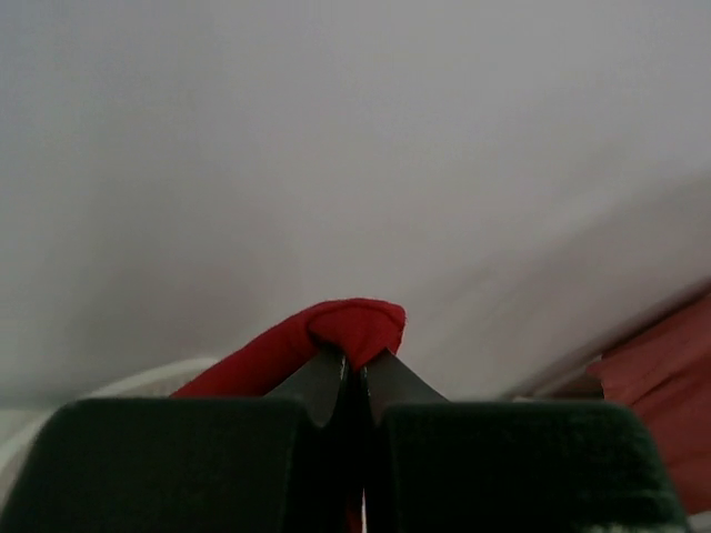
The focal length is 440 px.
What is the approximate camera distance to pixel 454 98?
0.858ft

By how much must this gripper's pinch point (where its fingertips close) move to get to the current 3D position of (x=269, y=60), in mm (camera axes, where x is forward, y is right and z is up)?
(75, -45, 127)

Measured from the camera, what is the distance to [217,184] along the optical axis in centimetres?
28.1

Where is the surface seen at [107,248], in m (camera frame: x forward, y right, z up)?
(0.306, -0.179, 0.016)

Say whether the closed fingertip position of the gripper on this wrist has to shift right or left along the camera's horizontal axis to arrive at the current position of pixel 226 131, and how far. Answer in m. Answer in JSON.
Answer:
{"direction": "left", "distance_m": 0.076}

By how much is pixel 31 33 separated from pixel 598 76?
306mm

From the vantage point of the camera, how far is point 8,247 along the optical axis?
29.0 cm

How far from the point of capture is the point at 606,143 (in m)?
0.315

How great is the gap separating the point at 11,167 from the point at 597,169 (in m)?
0.394

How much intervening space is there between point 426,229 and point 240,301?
17.5 centimetres

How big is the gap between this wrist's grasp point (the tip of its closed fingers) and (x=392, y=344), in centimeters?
3.4

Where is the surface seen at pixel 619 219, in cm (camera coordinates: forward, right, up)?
(39.5, 23.9, 4.7)

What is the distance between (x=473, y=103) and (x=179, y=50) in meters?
0.169

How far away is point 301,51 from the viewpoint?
223mm

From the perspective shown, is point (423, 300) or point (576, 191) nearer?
point (576, 191)

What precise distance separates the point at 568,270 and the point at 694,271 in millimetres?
191

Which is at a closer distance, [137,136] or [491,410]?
[491,410]

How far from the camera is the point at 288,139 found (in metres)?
0.264

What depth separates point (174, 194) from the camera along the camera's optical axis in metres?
0.281

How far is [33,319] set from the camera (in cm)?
35.2

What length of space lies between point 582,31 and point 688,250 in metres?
0.342

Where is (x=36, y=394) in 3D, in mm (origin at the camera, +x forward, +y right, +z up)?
(417, -314, -121)

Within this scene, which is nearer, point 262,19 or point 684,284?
point 262,19

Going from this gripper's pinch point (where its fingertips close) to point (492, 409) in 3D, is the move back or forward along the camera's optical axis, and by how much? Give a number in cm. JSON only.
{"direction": "back", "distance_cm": 11.6}

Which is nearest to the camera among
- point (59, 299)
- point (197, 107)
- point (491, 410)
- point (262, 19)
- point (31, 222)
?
point (491, 410)

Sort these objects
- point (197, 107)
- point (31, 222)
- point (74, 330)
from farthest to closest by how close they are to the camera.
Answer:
point (74, 330)
point (31, 222)
point (197, 107)

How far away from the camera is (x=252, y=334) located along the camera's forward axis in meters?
0.435
